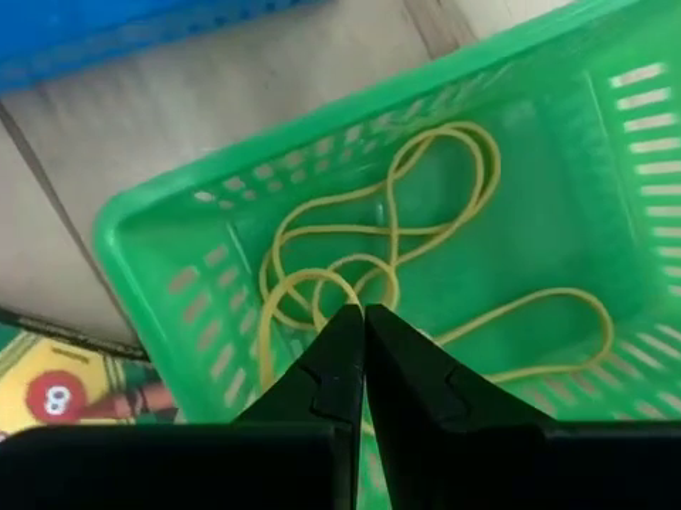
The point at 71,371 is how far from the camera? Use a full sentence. From the lens, the point at 71,371 is about 0.135m away.
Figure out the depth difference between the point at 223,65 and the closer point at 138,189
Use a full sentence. The depth of the point at 223,65 exceeds that of the point at 138,189 by 0.052m.
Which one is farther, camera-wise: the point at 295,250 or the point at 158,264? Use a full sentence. Depth comparison of the point at 295,250 and the point at 158,264: the farther is the point at 295,250.
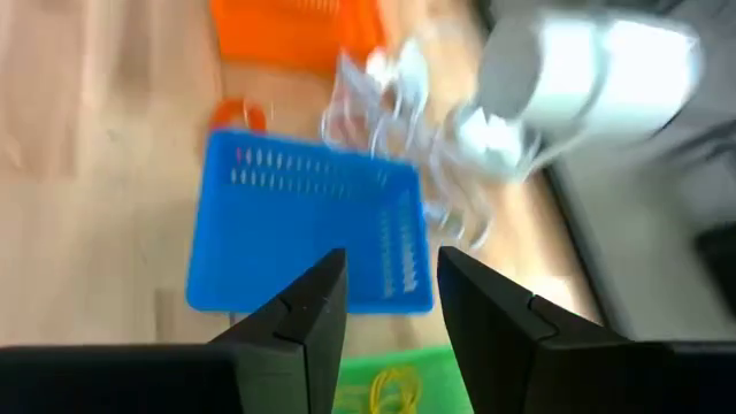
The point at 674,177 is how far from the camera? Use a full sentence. From the lens, the point at 674,177 is about 2.464m away.
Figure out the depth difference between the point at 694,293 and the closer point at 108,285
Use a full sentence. The depth of the point at 694,293 exceeds that of the point at 108,285 by 1.804m.
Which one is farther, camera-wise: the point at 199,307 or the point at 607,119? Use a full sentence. Depth comparison of the point at 199,307 and the point at 607,119: the farther is the point at 607,119.
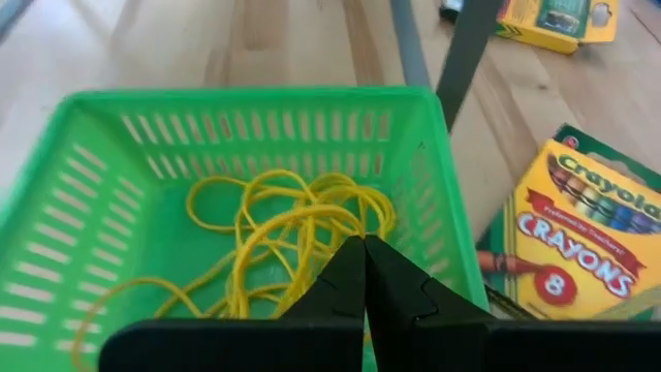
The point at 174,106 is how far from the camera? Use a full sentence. From the lens, the point at 174,106 is about 0.136m away.
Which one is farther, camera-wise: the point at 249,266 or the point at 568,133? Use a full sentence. Depth comparison of the point at 249,266 and the point at 568,133: the farther is the point at 568,133.
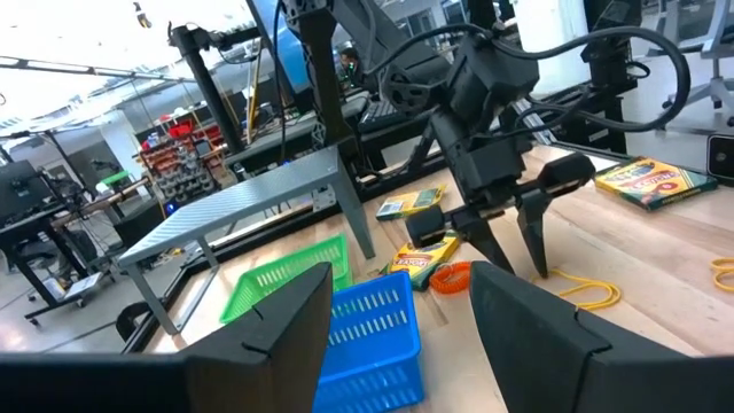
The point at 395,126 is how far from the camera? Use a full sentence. From the lens, the point at 395,126 is about 1.084m away.
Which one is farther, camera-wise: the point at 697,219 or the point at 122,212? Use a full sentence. Depth comparison of the point at 697,219 and the point at 122,212: the farther is the point at 122,212.
